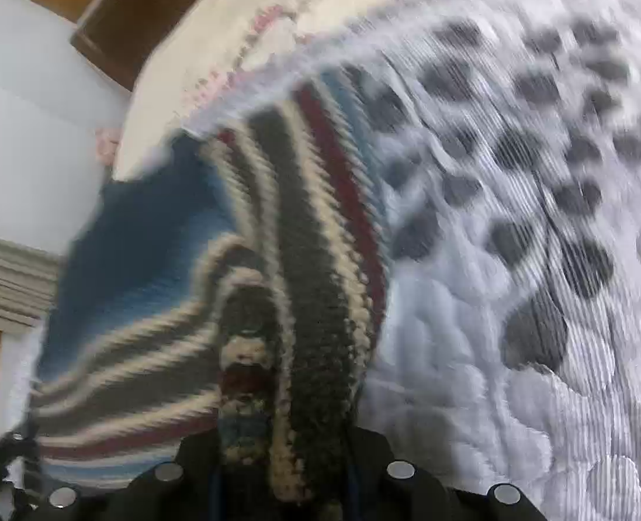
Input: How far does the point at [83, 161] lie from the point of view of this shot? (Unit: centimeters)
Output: approximately 158.8 centimeters
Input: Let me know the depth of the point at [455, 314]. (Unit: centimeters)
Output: approximately 12.6 centimeters
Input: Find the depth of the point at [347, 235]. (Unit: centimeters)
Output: approximately 12.0 centimeters
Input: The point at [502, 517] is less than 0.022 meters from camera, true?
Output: no
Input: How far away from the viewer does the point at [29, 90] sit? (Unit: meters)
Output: approximately 1.282 meters
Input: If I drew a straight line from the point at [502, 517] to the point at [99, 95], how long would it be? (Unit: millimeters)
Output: approximately 2074 millimeters
